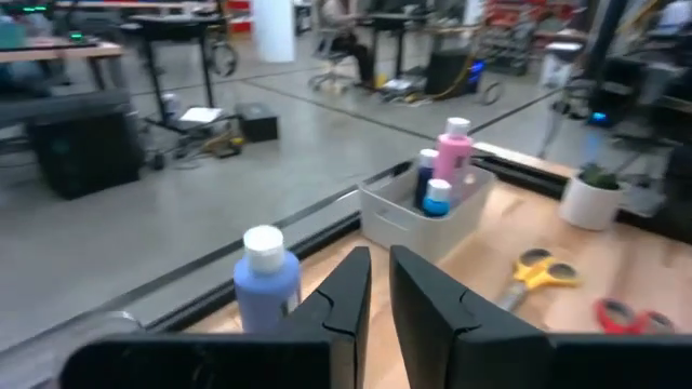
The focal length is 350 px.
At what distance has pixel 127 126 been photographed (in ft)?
7.44

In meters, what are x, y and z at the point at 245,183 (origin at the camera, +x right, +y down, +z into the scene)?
(-0.723, -0.104, 2.452)

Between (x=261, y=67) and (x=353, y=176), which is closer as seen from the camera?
(x=353, y=176)

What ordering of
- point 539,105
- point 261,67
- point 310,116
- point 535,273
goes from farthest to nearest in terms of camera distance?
point 261,67 > point 539,105 > point 310,116 > point 535,273

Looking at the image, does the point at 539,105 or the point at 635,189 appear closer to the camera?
the point at 635,189

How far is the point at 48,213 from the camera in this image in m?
2.04

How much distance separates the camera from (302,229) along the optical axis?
6.522 feet

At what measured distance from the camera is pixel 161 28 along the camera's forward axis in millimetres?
2673

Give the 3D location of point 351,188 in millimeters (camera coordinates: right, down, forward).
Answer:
(19, -65, 2411)

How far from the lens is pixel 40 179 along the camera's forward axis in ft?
7.80

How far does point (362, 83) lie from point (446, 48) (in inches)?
43.37

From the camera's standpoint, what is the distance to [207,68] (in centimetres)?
317.3

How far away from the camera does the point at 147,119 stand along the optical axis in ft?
10.26

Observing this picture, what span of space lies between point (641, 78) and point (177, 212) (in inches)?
87.15

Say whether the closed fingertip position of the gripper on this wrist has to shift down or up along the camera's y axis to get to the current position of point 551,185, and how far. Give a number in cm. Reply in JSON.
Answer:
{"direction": "up", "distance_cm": 4.3}

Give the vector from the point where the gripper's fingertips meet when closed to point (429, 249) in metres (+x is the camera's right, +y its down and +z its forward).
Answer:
(0.095, 0.047, 0.347)

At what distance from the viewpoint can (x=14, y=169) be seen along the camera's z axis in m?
2.49

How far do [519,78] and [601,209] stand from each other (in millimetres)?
5480

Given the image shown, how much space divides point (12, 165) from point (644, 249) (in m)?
3.53

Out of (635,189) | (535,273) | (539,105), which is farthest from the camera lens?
(539,105)

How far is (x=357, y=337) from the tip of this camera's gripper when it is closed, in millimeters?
51

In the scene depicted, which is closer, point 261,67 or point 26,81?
point 26,81

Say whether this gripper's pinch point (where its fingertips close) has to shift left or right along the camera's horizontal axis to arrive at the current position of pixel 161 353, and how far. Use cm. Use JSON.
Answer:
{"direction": "left", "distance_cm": 2.9}

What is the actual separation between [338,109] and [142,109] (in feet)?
6.48

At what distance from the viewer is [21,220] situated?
6.459 ft

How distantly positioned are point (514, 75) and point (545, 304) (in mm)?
5531

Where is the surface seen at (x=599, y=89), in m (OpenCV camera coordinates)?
(0.290, -0.126, 0.402)
